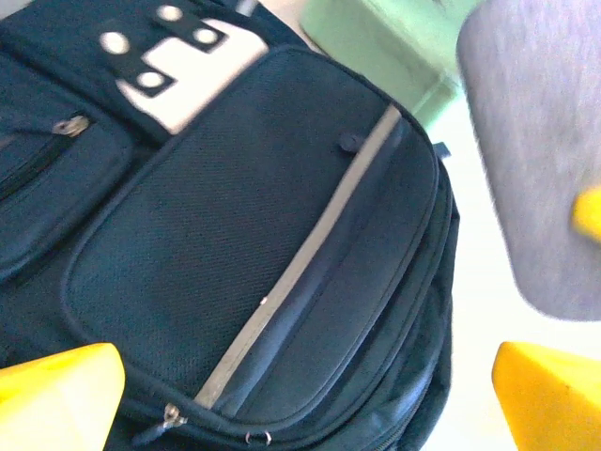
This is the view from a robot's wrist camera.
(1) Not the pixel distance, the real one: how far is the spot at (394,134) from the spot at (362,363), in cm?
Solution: I'd say 15.3 cm.
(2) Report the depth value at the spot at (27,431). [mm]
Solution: 65 mm or so.
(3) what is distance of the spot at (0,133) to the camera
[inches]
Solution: It's roughly 8.5 in from the lens.
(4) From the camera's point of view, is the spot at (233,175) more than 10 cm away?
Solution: yes
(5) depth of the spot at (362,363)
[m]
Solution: It's 0.219 m away.
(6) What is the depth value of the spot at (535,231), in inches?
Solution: I'd say 6.7 in.
